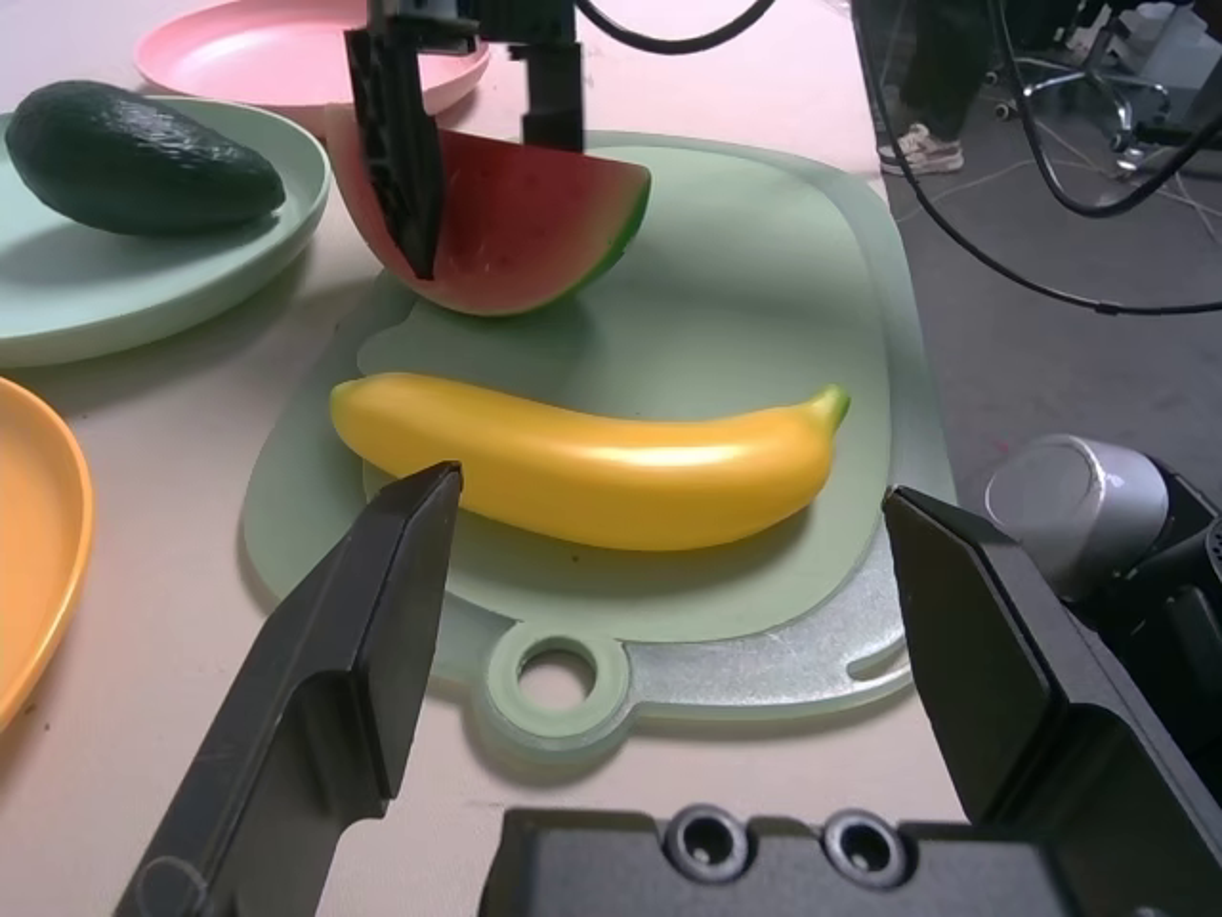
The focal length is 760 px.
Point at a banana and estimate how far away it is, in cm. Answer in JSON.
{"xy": [604, 482], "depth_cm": 19.0}
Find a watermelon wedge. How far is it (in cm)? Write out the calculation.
Location: (537, 220)
Endpoints: (455, 310), (490, 140)
Span in the image = sqrt((490 - 455)**2 + (310 - 140)**2) = 174 px
True span ~ 6.0 cm
Depth = focal length * true span / span in the image = 760 * 6.0 / 174 = 26.2 cm
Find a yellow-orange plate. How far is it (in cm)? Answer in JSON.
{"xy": [44, 472], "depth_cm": 21.2}
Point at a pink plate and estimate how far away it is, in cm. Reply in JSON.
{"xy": [273, 56], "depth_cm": 46.3}
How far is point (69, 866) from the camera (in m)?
0.153
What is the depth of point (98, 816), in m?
0.160
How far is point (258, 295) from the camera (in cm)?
29.7
